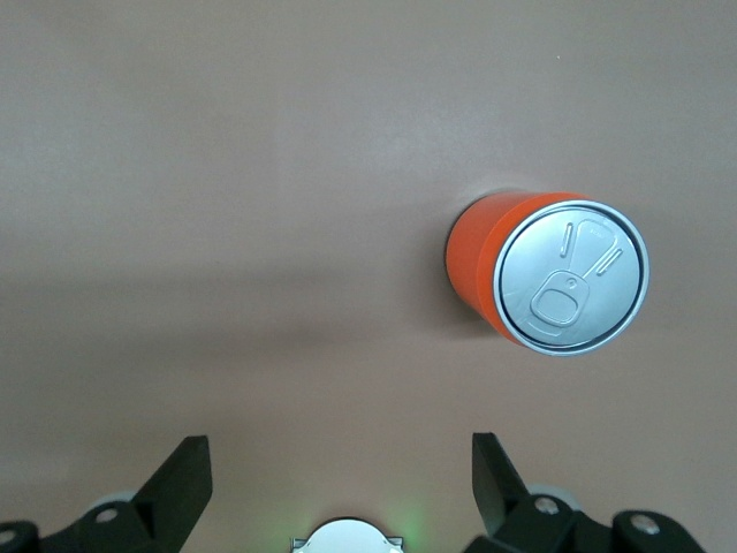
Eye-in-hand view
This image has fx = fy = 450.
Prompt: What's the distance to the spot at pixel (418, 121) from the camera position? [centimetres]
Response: 61.8 cm from the camera.

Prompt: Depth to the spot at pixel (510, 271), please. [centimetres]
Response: About 45.4 cm.

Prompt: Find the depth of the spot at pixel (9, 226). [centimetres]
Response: Close to 63.2 cm.

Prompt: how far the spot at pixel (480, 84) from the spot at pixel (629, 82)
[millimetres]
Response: Roughly 208 mm in a straight line.

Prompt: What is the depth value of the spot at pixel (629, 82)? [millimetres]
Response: That's 613 mm.

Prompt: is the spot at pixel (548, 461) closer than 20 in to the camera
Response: no

